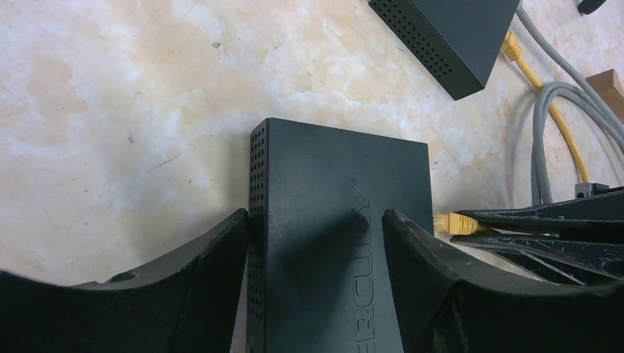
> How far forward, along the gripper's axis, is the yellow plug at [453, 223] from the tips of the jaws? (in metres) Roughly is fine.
0.02 metres
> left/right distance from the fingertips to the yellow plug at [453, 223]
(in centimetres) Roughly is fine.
right by 8 centimetres
